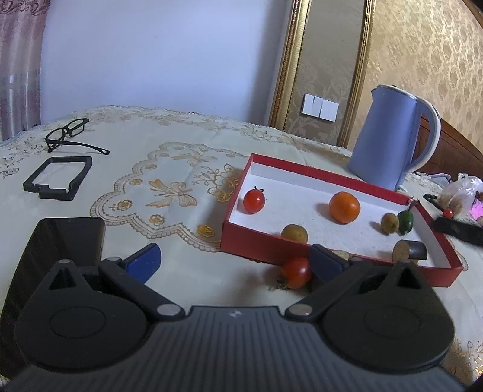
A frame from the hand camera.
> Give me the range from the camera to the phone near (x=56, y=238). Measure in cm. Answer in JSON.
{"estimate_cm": 15.0}
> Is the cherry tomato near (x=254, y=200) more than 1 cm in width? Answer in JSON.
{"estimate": true}
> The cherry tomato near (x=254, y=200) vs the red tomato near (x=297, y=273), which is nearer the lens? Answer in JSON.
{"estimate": "red tomato"}
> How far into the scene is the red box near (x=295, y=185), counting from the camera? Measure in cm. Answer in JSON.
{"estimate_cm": 34.5}
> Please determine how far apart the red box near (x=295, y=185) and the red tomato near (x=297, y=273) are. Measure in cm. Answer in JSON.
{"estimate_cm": 19.9}
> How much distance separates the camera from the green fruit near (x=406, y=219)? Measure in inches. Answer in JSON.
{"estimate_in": 10.5}
